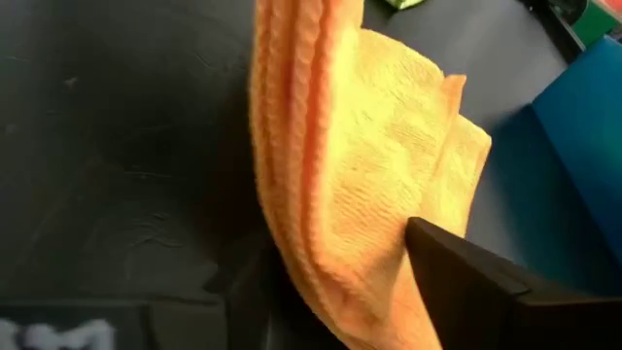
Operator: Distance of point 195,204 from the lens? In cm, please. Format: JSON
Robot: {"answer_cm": 9}
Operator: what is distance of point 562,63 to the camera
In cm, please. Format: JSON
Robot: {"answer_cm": 41}
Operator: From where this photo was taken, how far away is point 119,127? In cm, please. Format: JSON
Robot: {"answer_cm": 9}
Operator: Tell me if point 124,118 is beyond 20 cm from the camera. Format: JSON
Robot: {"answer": false}
